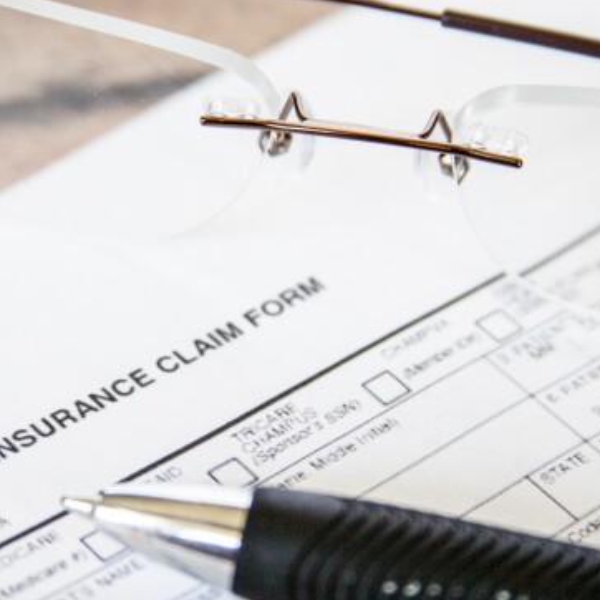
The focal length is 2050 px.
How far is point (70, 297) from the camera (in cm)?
17.0
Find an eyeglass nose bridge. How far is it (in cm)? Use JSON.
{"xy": [358, 131], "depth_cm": 17.3}
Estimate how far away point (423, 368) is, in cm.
16.5
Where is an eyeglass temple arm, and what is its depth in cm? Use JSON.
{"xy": [486, 25], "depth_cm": 18.6}
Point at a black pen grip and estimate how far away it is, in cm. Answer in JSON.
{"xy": [512, 599], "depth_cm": 14.3}
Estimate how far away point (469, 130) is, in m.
0.17
